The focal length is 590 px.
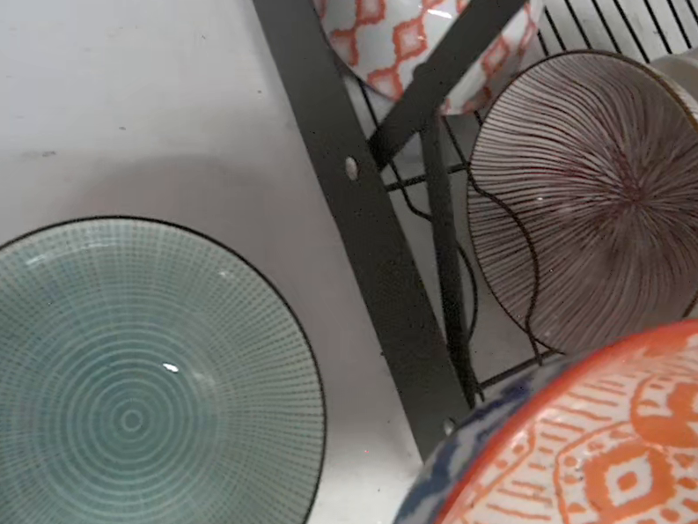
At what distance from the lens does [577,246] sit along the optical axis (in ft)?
0.896

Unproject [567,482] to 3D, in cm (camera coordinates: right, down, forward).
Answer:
(5.1, 4.8, 13.4)

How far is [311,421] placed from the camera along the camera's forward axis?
0.180 metres

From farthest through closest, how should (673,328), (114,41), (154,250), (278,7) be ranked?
(114,41)
(278,7)
(154,250)
(673,328)

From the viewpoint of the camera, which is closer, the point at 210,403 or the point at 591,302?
the point at 210,403

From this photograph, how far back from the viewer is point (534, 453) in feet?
0.422

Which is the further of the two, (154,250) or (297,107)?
(297,107)

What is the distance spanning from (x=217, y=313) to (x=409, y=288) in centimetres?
6.5

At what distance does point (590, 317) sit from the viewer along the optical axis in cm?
25.2

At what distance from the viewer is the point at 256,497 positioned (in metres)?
0.188

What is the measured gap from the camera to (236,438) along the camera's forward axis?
0.664ft

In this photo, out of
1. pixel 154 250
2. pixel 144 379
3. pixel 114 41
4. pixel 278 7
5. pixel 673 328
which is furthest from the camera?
pixel 114 41

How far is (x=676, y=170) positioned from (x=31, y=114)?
0.852 feet

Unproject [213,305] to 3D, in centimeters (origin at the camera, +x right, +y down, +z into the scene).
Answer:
(-4.3, 1.4, 19.2)

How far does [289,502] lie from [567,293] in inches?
6.18

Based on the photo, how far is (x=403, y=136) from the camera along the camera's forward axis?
0.192 meters

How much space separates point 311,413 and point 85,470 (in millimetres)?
79

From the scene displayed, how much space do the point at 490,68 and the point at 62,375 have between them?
0.204 meters

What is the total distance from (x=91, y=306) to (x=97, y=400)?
0.032 m

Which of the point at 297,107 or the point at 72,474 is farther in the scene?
the point at 297,107

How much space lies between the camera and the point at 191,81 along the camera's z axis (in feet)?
0.903

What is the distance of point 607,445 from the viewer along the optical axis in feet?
0.432

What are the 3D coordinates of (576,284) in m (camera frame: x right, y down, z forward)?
(0.104, 0.010, 0.267)
